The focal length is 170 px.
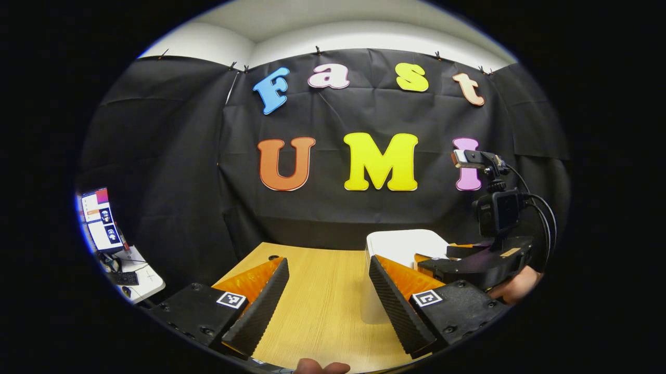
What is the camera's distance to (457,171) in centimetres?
64.1

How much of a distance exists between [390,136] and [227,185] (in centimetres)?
87.2

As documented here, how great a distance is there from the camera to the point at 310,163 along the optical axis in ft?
2.454

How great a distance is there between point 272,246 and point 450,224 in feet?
3.074

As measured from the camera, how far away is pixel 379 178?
0.720m

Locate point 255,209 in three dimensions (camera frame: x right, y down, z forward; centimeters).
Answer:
(-39.7, 10.1, 79.4)

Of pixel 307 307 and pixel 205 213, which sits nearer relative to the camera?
pixel 307 307

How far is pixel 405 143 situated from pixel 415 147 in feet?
0.190

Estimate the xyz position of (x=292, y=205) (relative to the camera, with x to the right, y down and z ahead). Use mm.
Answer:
(-192, 76, 774)

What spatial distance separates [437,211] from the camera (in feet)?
2.290

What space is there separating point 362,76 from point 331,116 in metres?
0.323

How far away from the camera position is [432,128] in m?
0.649

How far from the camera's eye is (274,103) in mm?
724

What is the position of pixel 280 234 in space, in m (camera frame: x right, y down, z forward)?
(-0.268, 0.246, 0.800)

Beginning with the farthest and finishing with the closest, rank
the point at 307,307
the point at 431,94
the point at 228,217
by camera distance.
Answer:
the point at 228,217, the point at 431,94, the point at 307,307

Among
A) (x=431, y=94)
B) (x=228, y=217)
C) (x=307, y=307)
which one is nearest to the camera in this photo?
(x=307, y=307)

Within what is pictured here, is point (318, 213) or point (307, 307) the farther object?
point (318, 213)

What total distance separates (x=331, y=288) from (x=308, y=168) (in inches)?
22.63

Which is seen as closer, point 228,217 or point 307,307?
point 307,307

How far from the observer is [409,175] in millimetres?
704

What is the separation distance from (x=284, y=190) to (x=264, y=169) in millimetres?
163

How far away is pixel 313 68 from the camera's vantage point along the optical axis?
2.192ft

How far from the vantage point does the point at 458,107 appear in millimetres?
571
